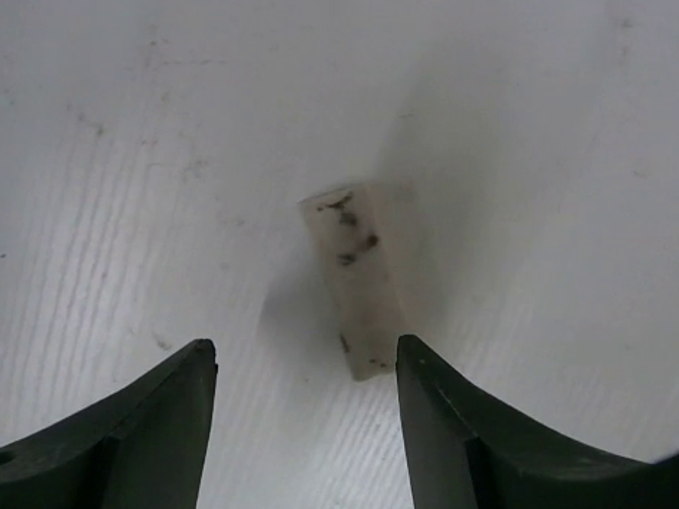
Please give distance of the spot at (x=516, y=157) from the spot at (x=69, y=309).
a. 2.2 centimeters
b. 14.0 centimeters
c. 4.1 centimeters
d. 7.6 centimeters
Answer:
b. 14.0 centimeters
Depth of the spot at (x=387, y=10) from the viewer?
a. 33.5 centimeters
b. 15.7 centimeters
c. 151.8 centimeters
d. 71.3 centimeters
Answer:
b. 15.7 centimeters
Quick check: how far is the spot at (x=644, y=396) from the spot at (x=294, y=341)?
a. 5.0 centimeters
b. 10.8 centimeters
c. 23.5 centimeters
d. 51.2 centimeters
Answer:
b. 10.8 centimeters
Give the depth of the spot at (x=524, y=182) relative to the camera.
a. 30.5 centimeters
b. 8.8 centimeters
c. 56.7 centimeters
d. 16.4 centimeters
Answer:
d. 16.4 centimeters
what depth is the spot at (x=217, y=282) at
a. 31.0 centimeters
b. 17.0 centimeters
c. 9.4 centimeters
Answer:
b. 17.0 centimeters
